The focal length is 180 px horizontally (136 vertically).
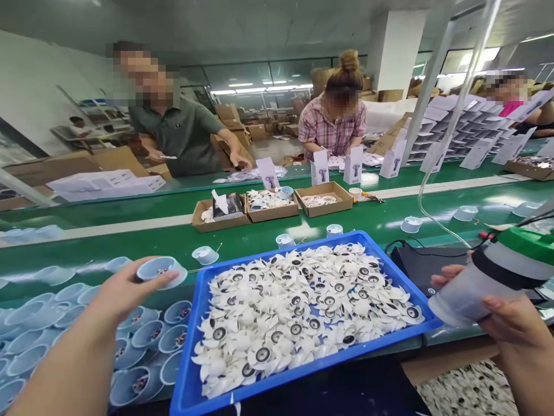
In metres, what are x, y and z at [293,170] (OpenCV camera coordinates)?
(0.120, -0.330, 1.222)

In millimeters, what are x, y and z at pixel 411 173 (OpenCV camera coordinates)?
(834, -286, 995)

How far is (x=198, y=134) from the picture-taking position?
4.027 ft

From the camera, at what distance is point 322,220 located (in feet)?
2.480

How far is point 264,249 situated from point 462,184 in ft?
3.327

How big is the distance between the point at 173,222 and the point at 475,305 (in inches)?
31.58

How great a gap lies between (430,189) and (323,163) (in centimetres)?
53.0

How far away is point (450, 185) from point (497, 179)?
26.9cm

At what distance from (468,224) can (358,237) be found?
0.464 metres

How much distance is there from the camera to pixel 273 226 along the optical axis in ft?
2.427

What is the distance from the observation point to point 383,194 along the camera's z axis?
0.732 meters

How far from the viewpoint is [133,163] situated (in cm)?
217.9

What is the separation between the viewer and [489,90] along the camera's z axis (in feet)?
3.377

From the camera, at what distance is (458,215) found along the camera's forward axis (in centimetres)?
56.0

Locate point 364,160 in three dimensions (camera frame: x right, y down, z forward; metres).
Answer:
(0.589, -0.423, 1.134)

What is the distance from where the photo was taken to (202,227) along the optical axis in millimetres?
761

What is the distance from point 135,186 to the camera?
125.2 centimetres
